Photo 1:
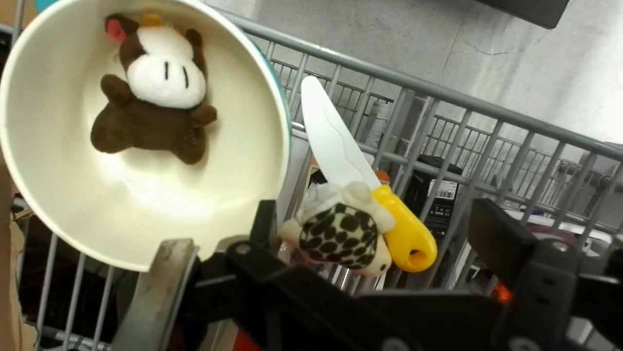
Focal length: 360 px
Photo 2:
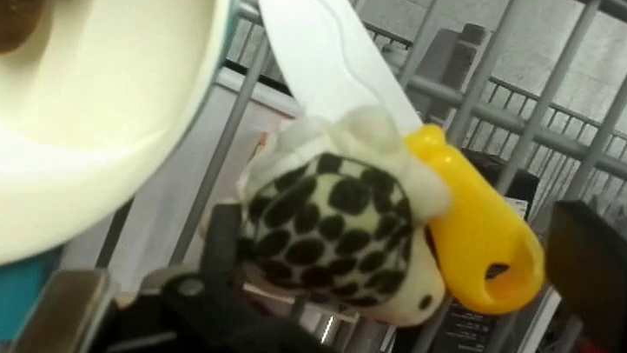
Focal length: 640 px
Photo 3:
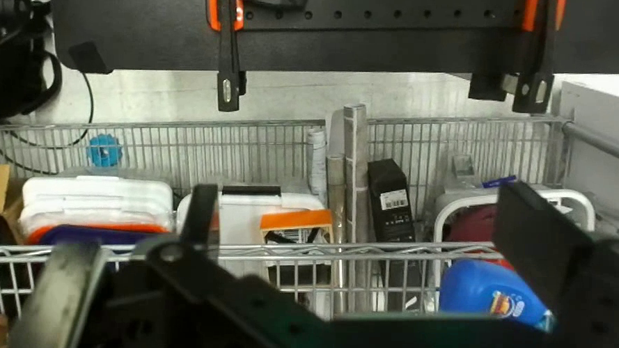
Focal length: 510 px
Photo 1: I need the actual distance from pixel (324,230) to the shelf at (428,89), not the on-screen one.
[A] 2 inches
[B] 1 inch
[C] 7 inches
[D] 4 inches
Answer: D
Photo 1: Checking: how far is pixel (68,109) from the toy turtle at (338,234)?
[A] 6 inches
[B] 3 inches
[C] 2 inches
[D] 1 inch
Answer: A
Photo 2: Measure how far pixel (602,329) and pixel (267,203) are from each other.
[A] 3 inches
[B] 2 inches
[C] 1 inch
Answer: A
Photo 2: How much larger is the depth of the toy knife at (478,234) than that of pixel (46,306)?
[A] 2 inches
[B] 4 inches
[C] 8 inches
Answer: A
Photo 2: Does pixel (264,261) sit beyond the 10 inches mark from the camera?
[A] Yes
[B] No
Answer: B
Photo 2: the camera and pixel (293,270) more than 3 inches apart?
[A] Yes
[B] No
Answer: A
